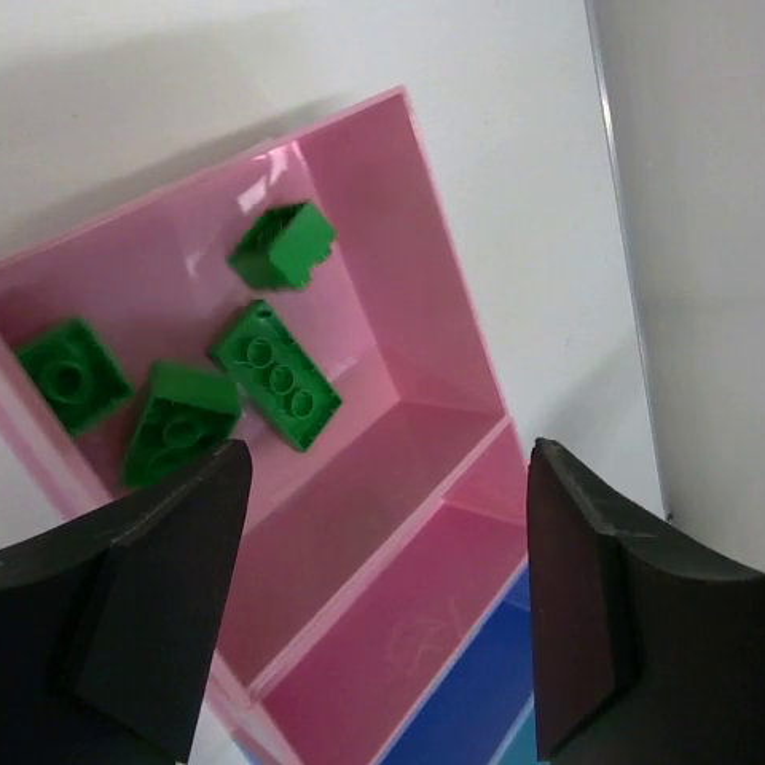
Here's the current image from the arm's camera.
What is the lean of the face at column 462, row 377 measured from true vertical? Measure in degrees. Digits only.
1
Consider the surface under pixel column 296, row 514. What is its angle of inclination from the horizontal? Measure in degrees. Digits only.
88
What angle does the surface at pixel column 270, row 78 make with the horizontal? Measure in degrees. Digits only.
0
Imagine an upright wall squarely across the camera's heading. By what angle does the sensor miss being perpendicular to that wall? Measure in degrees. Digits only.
44
